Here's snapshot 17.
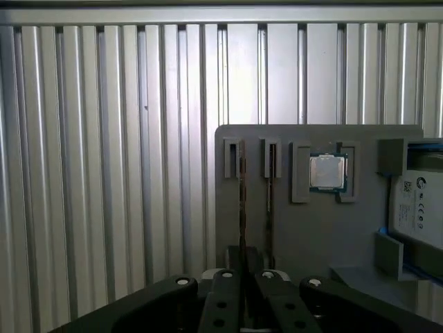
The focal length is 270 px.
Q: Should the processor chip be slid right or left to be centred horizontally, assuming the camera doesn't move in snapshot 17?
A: Left
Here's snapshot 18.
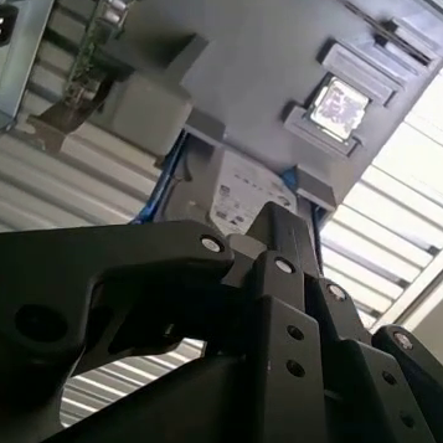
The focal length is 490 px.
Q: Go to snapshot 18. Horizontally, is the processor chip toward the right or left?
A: Right
